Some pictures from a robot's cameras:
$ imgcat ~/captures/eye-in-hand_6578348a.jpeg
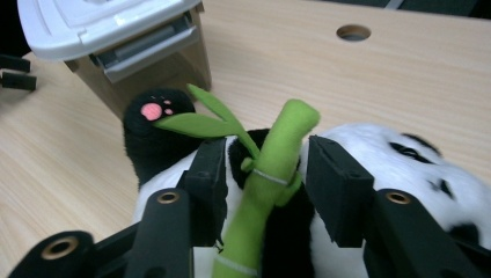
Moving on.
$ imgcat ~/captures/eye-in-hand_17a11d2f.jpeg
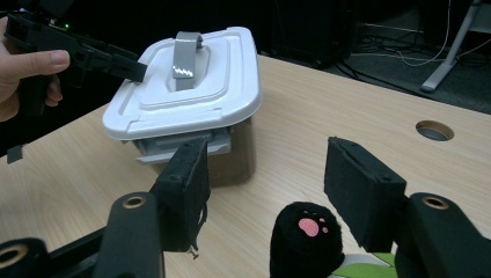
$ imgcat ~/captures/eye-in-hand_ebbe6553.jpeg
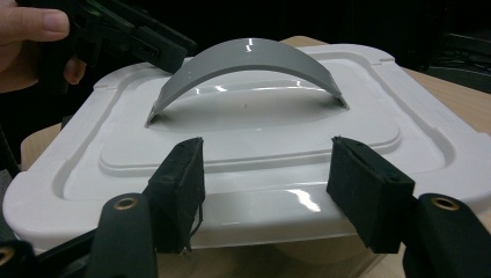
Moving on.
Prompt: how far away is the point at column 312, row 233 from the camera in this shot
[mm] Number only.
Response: 97

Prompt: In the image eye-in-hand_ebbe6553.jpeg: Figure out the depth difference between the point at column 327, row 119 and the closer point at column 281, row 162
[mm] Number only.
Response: 29

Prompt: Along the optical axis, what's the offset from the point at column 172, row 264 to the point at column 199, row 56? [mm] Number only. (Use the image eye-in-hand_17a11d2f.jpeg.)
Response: 65

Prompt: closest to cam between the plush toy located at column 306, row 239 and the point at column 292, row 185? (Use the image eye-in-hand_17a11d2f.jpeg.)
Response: plush toy located at column 306, row 239

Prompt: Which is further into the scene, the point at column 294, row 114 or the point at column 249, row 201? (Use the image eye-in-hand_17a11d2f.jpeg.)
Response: point at column 294, row 114

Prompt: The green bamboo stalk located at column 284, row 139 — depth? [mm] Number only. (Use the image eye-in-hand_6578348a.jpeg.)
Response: 101

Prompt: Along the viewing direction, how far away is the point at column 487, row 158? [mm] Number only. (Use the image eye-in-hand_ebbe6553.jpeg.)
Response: 107

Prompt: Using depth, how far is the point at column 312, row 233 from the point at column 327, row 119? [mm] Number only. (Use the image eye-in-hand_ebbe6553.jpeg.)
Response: 96

